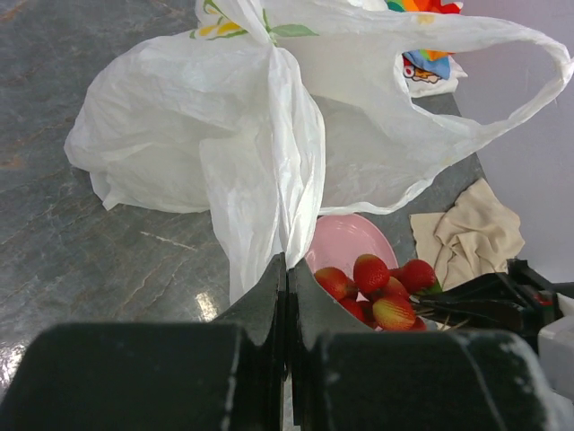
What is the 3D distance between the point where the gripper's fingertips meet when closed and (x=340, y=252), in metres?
0.386

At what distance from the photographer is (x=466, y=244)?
655mm

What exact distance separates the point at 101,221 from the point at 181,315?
0.134 m

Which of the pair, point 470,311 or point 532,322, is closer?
point 532,322

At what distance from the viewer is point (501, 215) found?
0.700m

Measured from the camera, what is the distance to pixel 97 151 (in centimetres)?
29.9

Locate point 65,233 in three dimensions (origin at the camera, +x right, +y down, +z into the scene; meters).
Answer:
(-0.230, 0.016, 0.353)

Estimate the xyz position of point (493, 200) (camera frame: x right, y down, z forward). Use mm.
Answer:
(430, -34, 745)

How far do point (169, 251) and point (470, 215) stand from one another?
1.870 feet

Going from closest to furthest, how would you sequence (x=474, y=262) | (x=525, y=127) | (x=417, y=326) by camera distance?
(x=417, y=326)
(x=474, y=262)
(x=525, y=127)

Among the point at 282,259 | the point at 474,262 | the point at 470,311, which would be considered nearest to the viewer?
the point at 282,259

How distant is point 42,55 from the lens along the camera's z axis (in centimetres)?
37.7

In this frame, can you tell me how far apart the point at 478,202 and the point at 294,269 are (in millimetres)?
705

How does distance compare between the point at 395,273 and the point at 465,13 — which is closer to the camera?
the point at 395,273

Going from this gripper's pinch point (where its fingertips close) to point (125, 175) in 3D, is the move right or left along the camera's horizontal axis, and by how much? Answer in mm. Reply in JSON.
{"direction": "left", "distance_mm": 158}

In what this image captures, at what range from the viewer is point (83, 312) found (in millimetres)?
347

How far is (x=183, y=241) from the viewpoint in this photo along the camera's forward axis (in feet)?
1.359

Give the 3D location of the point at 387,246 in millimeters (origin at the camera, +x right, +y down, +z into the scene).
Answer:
(151, 47, 554)

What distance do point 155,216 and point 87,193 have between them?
0.240ft

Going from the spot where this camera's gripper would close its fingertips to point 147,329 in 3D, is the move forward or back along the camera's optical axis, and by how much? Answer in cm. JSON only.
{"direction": "back", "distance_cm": 11.6}

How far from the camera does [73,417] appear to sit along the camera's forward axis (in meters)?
0.029

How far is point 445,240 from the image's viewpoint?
0.660m

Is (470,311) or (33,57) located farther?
(33,57)

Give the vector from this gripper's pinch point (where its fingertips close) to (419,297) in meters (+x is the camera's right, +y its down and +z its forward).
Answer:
(0.140, 0.069, 0.231)

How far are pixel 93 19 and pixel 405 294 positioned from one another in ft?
1.569

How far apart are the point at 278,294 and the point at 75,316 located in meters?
0.330

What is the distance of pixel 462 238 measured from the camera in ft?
2.143
